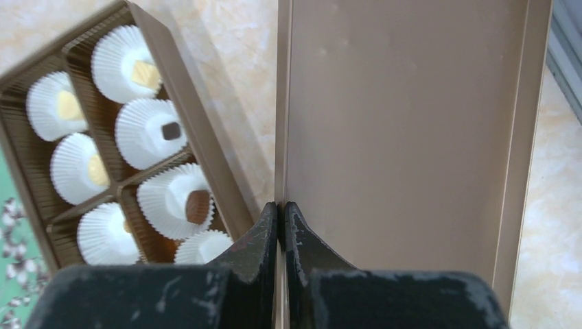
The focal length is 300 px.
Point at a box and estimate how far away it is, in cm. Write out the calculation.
Location: (55, 216)
Endpoints: (17, 187), (203, 108)
Span in the image = sqrt((203 - 17)^2 + (187 - 108)^2) = 202 px
True span ≈ 21.2 cm
Depth = focal length * true span / span in the image = 300 * 21.2 / 202 = 31.5 cm
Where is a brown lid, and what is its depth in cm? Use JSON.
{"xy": [160, 40], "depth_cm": 29.8}
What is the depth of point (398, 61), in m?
0.14
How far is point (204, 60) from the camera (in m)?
0.33
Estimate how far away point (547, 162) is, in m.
0.27
